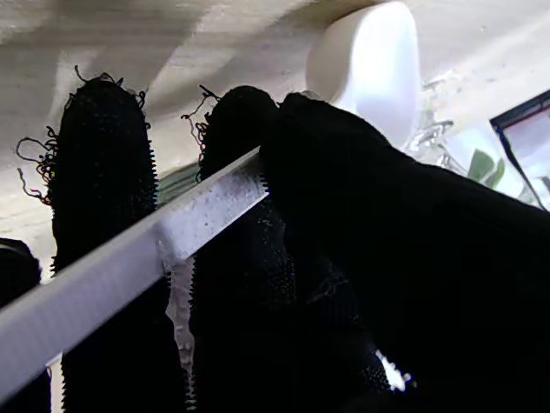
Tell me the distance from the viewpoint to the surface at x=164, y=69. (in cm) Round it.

12 cm.

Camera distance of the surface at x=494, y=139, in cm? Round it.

108 cm.

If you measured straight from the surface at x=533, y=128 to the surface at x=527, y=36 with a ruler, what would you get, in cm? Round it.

308 cm.

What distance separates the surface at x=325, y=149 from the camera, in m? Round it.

0.08 m.

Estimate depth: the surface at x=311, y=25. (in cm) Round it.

13 cm.

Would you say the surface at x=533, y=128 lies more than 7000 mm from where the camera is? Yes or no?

No.

